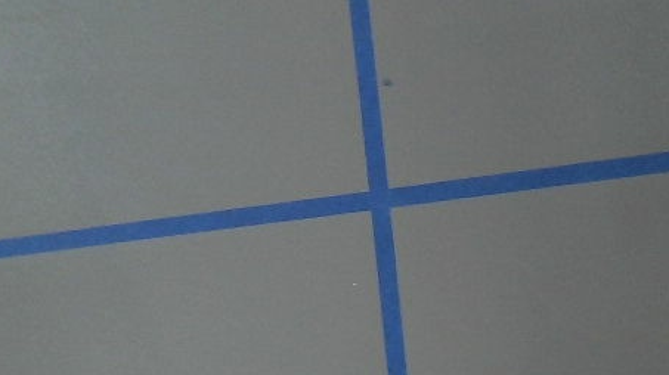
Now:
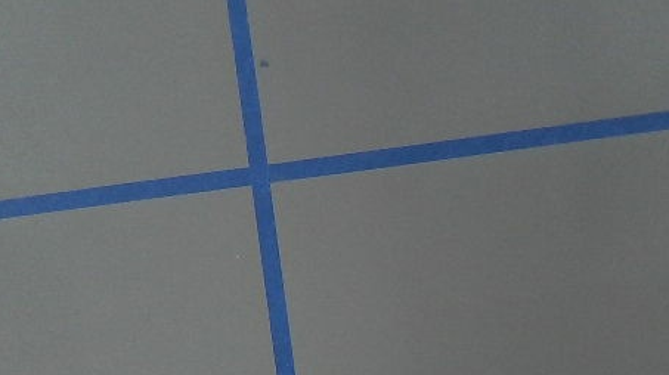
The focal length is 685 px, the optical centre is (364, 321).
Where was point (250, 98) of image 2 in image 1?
[372, 119]
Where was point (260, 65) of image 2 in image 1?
[384, 85]
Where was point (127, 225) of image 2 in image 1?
[244, 248]
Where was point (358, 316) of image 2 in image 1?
[478, 350]
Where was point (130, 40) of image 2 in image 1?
[251, 58]
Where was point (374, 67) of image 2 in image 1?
[504, 86]
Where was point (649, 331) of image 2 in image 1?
out of view
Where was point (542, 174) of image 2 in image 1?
out of view
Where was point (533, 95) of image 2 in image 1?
out of view
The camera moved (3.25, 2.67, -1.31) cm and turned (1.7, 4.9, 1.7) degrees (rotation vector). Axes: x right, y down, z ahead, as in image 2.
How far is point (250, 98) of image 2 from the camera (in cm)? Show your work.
In image 1: (372, 119)
Lens distortion: small
With the camera's turn undone = (372, 119) rotated by (-1.7, -4.9, -1.7) degrees = (308, 141)
Parallax in x = 308 − 250 = 58 px
Pixels from centre = 308 − 364 = -56 px
Depth = (focal length × move right − pixels from centre × move ahead) / parallax = (685 × 3.25 − (-56) × (-1.31)) / 58 = (2226.25 − 73.36) / 58 = 2152.89 / 58 = 37.1 cm
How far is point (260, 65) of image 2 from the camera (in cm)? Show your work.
In image 1: (384, 85)
Lens distortion: small
With the camera's turn undone = (384, 85) rotated by (-1.7, -4.9, -1.7) degrees = (319, 108)
Parallax in x = 319 − 260 = 59 px
Pixels from centre = 319 − 364 = -45 px
Depth = (focal length × move right − pixels from centre × move ahead) / parallax = (685 × 3.25 − (-45) × (-1.31)) / 59 = (2226.25 − 58.95) / 59 = 2167.3 / 59 = 36.7 cm
